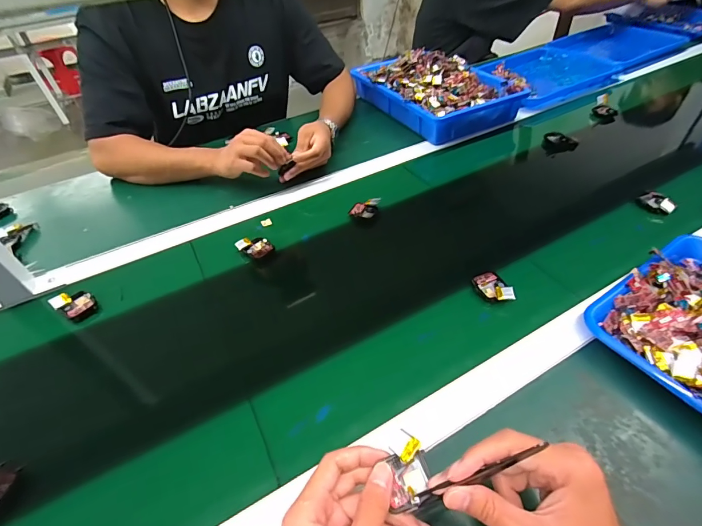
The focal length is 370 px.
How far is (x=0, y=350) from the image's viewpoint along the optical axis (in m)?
0.503

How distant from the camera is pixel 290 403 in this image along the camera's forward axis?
0.390 m

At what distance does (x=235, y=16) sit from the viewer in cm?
72.7

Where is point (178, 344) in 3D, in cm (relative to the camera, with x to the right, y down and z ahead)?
(-37.7, 17.8, 80.4)

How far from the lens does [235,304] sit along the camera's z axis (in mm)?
910

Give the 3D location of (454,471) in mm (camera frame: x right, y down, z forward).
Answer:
(74, 148, 262)

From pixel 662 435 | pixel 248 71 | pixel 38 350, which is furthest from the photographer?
pixel 248 71

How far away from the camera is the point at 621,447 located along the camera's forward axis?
1.127ft

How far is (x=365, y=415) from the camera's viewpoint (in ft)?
1.250

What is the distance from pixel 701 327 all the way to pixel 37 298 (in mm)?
813

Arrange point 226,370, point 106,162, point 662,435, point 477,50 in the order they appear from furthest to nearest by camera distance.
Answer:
point 477,50 > point 226,370 > point 106,162 > point 662,435

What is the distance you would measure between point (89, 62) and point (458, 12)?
1.021 m

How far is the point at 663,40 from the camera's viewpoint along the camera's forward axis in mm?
1090

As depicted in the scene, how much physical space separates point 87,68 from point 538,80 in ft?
3.376

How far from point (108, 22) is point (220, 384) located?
2.453ft

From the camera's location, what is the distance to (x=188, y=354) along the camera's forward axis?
2.700ft

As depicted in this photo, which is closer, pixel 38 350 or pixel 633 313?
pixel 633 313

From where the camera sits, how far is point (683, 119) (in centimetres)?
133.4

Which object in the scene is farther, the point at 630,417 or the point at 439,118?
the point at 439,118

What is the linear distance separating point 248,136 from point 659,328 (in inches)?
24.02

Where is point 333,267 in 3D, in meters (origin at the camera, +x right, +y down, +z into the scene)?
(-0.048, 0.013, 1.019)

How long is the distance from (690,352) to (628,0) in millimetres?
1252

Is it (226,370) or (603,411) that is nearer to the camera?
(603,411)
